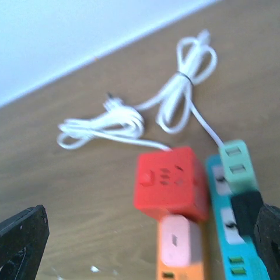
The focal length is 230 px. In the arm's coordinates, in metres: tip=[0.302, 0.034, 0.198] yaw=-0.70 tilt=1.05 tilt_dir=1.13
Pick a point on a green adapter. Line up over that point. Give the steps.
Green adapter: at (237, 165)
Where the gripper would land: (221, 250)
Offset right in the picture ≈ 0.033 m
Offset up in the picture ≈ 0.067 m
Picture right, in the arm's axes = (cos(yaw), sin(yaw)) = (cos(-0.70), sin(-0.70)) = (0.765, -0.644)
Picture up, in the arm's axes = (-sin(yaw), cos(yaw)) = (0.644, 0.765)
Move = offset right × picture right + offset up × picture up = 0.033 × (0.765, -0.644) + 0.067 × (0.644, 0.765) = (0.068, 0.030) m
New position = tip + move = (0.302, 0.034) + (0.068, 0.030) = (0.370, 0.064) m
Length of the move = √(0.068² + 0.030²) = 0.074 m
Lined up before moving (within 0.02 m)? 0.074 ≥ 0.02, so no
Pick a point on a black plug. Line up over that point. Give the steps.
Black plug: at (246, 211)
Where the gripper would land: (221, 250)
Offset right in the picture ≈ 0.033 m
Offset up in the picture ≈ 0.023 m
Picture right, in the arm's axes = (cos(yaw), sin(yaw)) = (cos(-0.70), sin(-0.70)) = (0.765, -0.644)
Picture up, in the arm's axes = (-sin(yaw), cos(yaw)) = (0.644, 0.765)
Move = offset right × picture right + offset up × picture up = 0.033 × (0.765, -0.644) + 0.023 × (0.644, 0.765) = (0.040, -0.004) m
New position = tip + move = (0.302, 0.034) + (0.040, -0.004) = (0.342, 0.030) m
Length of the move = √(0.040² + (-0.004)²) = 0.040 m
Lined up before moving (within 0.02 m)? 0.040 ≥ 0.02, so no
